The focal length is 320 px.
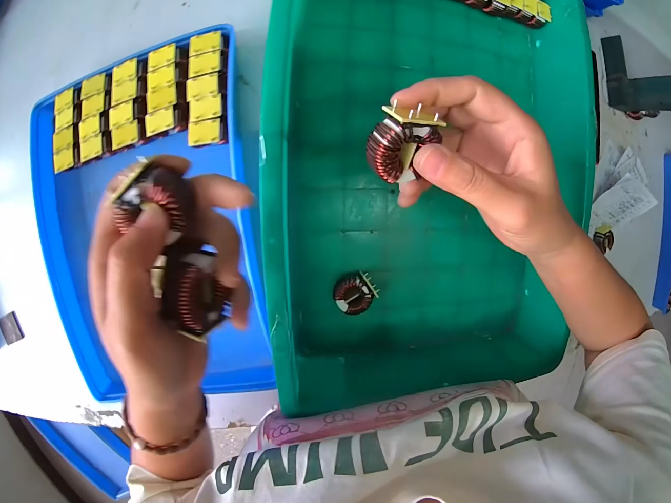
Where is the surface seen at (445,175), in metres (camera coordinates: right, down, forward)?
(0.049, -0.035, 0.136)

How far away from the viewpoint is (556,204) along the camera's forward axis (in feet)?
0.463

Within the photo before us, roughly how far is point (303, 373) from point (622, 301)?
28.9 cm

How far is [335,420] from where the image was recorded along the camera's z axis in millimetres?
210

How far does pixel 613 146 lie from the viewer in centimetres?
29.6

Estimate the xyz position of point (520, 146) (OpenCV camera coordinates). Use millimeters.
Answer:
(93, -56, 137)

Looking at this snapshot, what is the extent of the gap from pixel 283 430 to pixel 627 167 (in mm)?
532

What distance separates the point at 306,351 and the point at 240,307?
0.170 m

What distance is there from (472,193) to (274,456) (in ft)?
0.618

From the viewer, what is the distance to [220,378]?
0.271 m

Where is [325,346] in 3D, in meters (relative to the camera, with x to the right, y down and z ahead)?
(-0.011, 0.093, 0.304)

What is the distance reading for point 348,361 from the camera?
0.303 meters

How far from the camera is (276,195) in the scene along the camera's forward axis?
19.9 centimetres

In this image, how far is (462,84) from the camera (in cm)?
13.0

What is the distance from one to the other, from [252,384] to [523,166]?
0.902 ft

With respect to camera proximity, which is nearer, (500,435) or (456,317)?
(500,435)

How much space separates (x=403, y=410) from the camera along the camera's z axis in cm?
20.8

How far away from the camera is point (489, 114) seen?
0.135 m

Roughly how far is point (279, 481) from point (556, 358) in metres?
0.288
